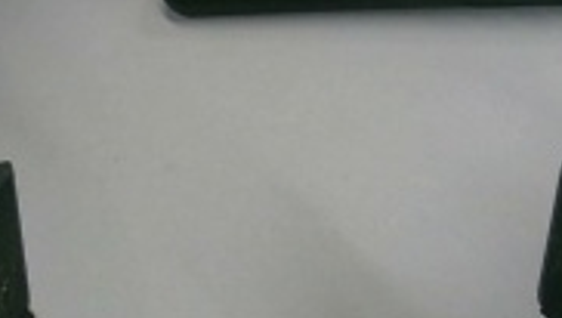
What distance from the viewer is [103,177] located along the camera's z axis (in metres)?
0.210

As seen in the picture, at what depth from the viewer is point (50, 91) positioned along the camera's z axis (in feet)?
0.798

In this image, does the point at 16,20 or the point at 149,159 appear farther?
the point at 16,20

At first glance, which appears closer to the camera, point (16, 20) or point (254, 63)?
point (254, 63)

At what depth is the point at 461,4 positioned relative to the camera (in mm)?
224

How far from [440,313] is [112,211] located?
10.0 centimetres

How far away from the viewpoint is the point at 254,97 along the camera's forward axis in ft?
0.715

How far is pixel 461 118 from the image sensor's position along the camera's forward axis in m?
0.195

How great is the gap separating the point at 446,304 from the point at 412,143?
0.051 meters

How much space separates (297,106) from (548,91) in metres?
0.071

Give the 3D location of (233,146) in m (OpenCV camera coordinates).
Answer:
(-0.015, -0.004, 0.207)

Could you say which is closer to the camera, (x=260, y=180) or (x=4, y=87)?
(x=260, y=180)

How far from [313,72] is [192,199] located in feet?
0.190

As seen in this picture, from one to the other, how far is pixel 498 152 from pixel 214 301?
3.37 inches

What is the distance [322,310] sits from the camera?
16.6 cm

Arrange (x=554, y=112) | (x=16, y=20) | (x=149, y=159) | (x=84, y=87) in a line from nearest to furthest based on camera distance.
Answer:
(x=554, y=112) → (x=149, y=159) → (x=84, y=87) → (x=16, y=20)

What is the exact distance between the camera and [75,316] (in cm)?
18.0

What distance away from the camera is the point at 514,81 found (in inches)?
7.83

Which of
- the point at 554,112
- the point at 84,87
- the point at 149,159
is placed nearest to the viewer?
the point at 554,112

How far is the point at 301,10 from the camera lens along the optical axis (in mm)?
239

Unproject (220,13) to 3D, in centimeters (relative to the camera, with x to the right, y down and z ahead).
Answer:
(-2.2, -5.2, 24.7)

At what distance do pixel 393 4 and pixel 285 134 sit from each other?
61 mm

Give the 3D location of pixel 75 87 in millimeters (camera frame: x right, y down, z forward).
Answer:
(-74, -26, 241)
